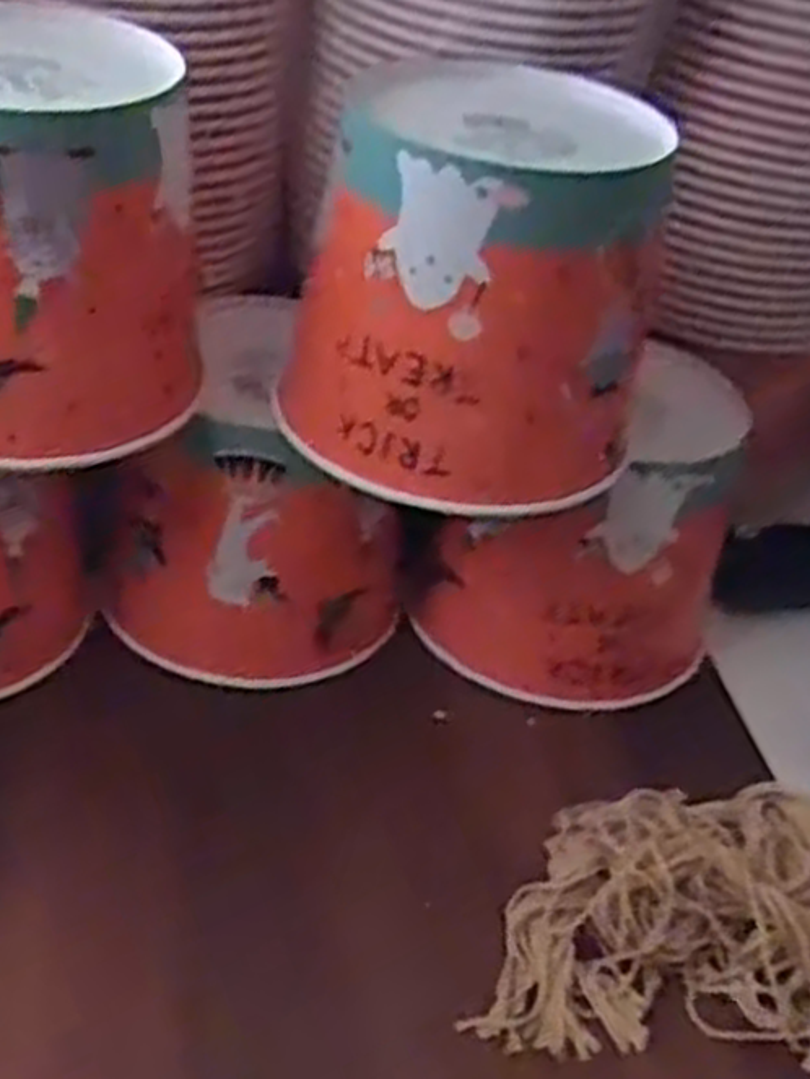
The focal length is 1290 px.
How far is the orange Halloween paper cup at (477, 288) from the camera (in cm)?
53.7
